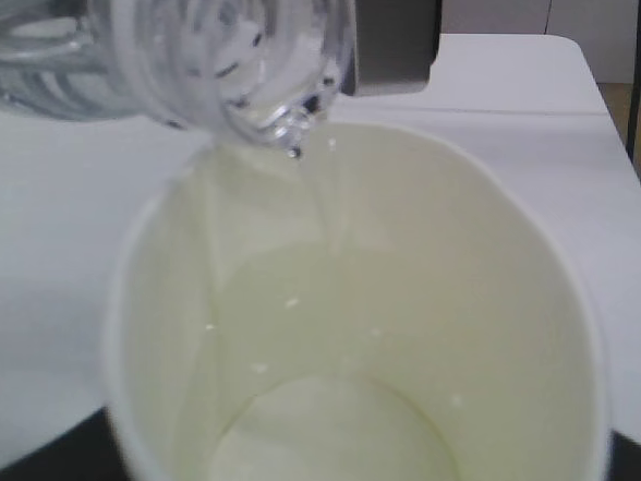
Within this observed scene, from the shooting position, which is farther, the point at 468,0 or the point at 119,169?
the point at 468,0

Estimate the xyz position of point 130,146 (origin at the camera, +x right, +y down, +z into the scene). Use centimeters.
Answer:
(-13.4, -6.6, 38.0)

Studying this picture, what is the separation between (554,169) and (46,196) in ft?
1.029

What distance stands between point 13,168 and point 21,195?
4.0 centimetres

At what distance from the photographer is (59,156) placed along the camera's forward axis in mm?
377

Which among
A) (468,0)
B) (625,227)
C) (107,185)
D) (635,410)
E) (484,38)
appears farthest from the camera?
(468,0)

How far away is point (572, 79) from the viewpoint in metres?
0.414

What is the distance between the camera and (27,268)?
0.943 ft

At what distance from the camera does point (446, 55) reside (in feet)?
1.519

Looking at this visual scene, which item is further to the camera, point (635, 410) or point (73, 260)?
point (73, 260)

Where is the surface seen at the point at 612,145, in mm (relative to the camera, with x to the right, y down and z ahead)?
(186, -60, 340)

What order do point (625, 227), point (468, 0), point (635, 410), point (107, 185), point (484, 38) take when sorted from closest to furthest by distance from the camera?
point (635, 410) < point (625, 227) < point (107, 185) < point (484, 38) < point (468, 0)

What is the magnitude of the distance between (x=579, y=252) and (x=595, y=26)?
1.648 m

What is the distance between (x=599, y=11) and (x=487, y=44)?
4.558ft

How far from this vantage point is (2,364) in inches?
9.42

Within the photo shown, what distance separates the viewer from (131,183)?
13.58 inches

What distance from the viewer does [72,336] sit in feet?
0.817

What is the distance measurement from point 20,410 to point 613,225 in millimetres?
290

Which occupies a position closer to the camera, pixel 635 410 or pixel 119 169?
pixel 635 410

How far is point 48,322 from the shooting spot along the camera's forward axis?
0.257 m

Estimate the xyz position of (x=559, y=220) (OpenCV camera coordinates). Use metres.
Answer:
(0.128, -0.011, 0.287)

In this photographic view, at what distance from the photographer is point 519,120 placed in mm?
372

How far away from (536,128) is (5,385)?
337mm
